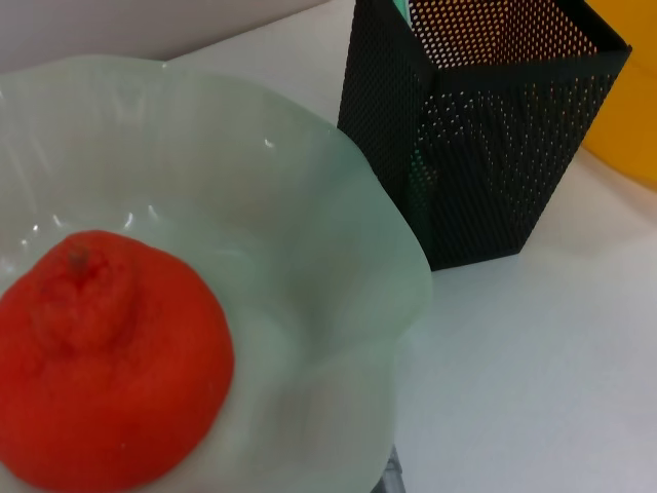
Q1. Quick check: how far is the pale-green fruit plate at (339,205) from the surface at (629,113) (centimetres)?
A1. 16.1

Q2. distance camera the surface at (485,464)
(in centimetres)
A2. 22.9

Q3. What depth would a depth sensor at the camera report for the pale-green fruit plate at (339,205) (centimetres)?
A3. 24.4

